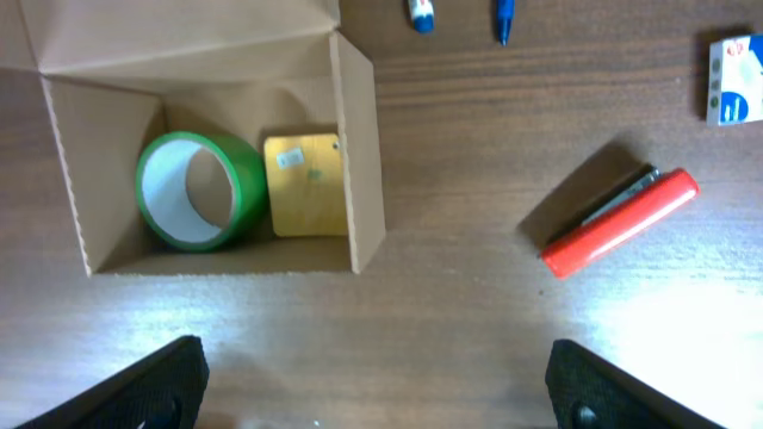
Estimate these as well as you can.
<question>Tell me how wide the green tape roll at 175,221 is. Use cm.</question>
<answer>I'd put it at 9.8 cm.</answer>
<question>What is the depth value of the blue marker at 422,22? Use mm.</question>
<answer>272 mm from the camera.</answer>
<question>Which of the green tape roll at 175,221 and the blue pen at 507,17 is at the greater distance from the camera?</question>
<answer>I think the green tape roll.</answer>
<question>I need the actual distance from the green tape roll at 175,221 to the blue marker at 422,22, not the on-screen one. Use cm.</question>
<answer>approx 24.9 cm</answer>
